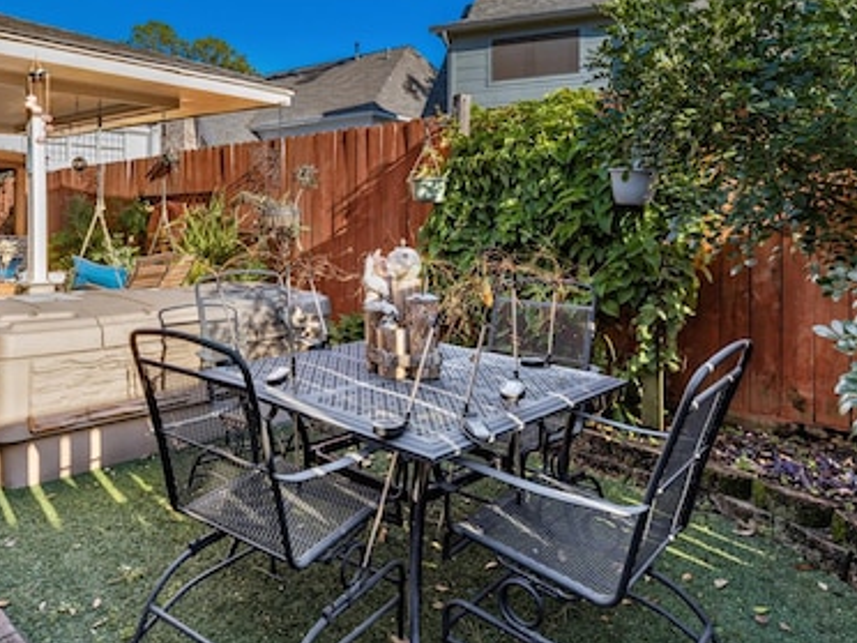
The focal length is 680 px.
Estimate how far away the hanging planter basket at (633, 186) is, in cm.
340.2
